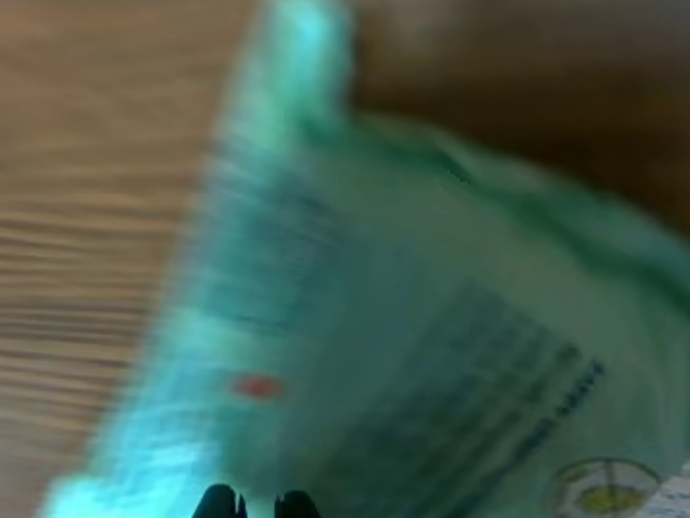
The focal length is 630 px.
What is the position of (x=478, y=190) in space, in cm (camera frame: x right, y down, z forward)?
(1.9, -1.0, 9.4)

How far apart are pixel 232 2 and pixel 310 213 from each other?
0.036m

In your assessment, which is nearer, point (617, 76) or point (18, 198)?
point (617, 76)

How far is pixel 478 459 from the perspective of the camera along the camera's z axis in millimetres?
100

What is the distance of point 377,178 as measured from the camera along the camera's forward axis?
9.8 cm

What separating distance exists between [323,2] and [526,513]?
0.085 metres

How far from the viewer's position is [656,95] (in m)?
0.086

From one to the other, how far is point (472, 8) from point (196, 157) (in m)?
0.050

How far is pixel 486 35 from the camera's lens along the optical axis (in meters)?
0.090

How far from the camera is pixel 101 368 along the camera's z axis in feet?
0.423

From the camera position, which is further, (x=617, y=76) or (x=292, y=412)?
(x=292, y=412)

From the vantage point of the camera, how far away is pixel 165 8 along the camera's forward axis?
0.104 metres

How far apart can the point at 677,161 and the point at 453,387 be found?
0.044m

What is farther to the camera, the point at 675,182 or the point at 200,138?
the point at 200,138

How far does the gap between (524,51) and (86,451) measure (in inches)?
4.75

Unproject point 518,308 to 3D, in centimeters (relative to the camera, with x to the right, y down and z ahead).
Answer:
(2.5, 0.7, 9.4)

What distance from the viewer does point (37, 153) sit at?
0.121 metres

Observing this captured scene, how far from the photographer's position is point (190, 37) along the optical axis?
104 millimetres

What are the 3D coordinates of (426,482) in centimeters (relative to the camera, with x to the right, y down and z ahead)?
(1.3, 3.7, 10.4)

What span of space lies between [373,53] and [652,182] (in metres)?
0.042

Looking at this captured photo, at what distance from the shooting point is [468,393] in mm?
99
